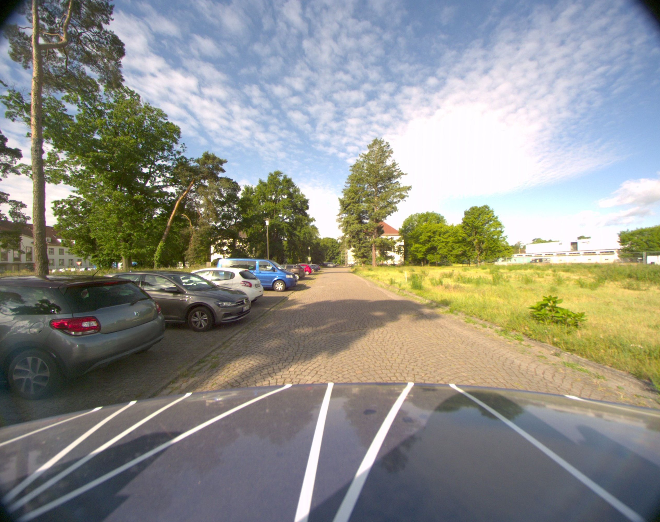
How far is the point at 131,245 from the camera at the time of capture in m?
35.7

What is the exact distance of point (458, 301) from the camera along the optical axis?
853 cm

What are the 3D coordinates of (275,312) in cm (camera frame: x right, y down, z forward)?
(-200, 189, 872)

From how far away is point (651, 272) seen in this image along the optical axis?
12553mm

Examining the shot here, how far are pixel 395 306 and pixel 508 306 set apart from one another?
3.54 m

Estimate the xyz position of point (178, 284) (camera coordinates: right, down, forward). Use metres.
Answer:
(-3.89, 0.61, 6.10)

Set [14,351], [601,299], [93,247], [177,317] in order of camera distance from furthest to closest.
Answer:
[93,247] → [601,299] → [177,317] → [14,351]

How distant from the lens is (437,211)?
2949 inches

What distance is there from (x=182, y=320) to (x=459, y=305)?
8.35m

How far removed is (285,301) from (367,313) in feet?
16.1

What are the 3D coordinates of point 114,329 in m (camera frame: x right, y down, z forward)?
(-3.02, 0.96, 3.33)

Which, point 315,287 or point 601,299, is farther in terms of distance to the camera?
point 315,287

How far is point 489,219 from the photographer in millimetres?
41325

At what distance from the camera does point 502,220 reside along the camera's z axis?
135ft

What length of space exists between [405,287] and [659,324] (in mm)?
8896

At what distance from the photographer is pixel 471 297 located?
945 cm

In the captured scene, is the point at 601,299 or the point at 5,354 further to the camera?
the point at 601,299

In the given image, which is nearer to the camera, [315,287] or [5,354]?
[5,354]

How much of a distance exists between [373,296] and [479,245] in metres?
41.6

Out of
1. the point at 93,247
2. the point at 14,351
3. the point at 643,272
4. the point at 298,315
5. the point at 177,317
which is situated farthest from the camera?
the point at 93,247

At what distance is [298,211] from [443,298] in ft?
206

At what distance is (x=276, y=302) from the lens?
10.7m

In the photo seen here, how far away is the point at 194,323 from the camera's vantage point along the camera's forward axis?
5565mm
